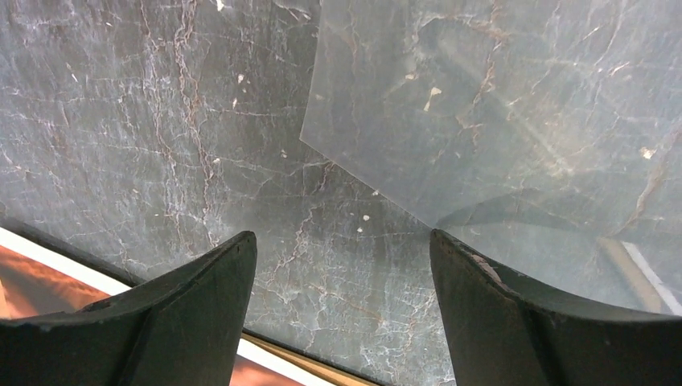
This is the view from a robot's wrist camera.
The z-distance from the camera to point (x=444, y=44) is 12 centimetres.
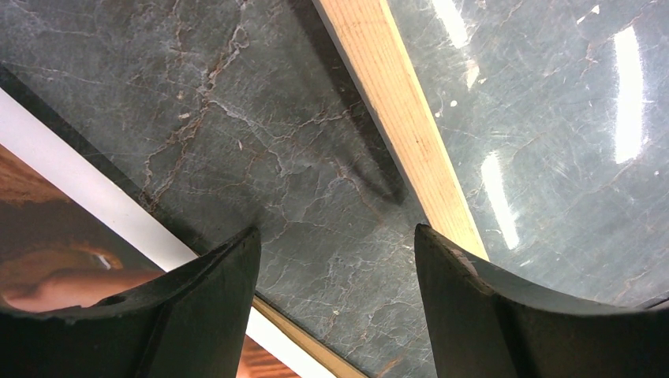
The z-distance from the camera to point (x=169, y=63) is 11 centimetres.
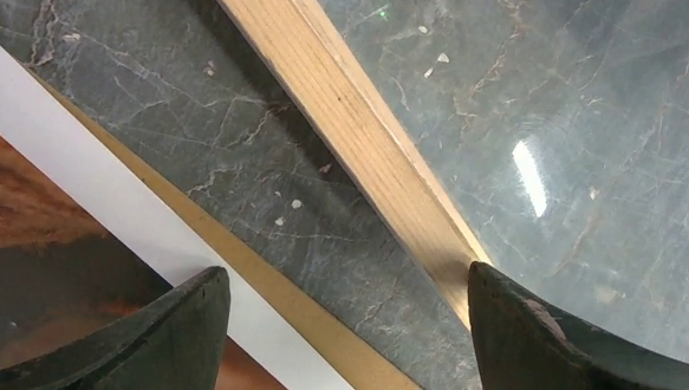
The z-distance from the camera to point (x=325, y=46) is 12 centimetres.
